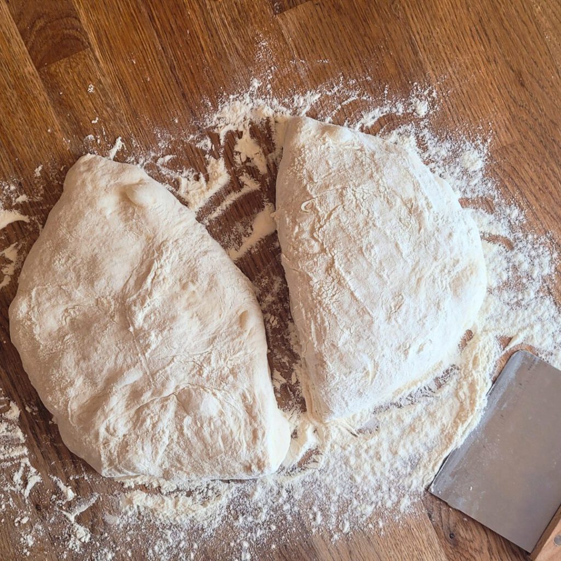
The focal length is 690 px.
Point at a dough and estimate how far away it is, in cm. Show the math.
Location: (144, 335)
Edges: (66, 180), (220, 476)
Apparent size = √((220 − 66)² + (476 − 180)²) = 334 px
Real size ≈ 28.0 cm
Distance from the camera = focal length × real size / apparent size = 690 × 28.0 / 334 = 57.8 cm
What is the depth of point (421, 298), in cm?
58.4
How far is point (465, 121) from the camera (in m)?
0.633
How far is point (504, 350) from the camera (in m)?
0.632
